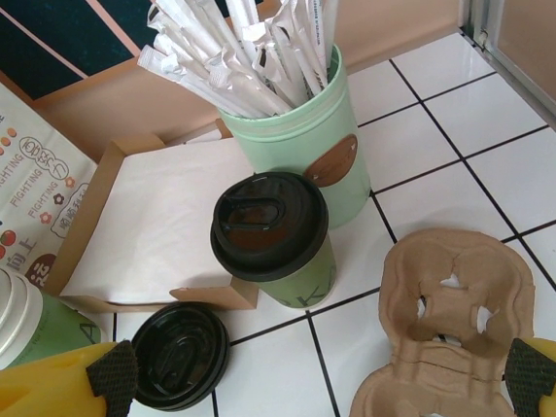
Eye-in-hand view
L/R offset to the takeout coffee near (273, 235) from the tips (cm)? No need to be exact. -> 3 centimetres to the left, roughly.
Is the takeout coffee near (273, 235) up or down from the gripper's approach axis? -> It's down in the gripper's frame.
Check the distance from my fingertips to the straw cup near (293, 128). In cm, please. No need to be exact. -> Approximately 21 centimetres.
